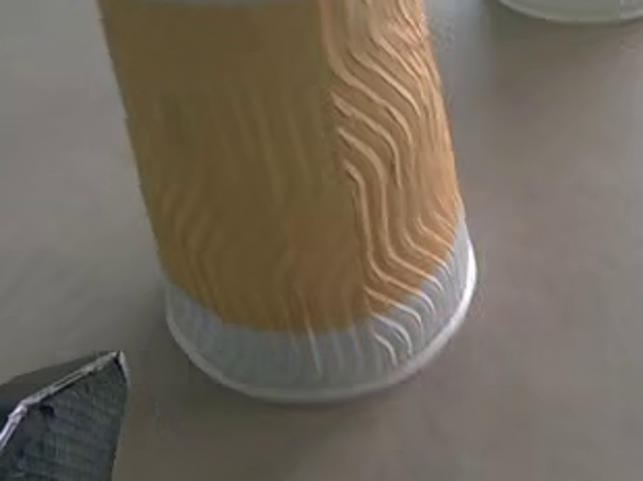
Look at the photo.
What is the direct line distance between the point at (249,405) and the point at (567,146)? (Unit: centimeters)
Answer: 11.1
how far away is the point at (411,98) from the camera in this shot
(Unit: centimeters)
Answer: 14.6
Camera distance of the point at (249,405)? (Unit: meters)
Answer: 0.167
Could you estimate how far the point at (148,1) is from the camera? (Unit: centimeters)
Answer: 13.1
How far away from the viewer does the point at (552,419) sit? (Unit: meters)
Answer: 0.154
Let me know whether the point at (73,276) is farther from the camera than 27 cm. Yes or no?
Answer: No.
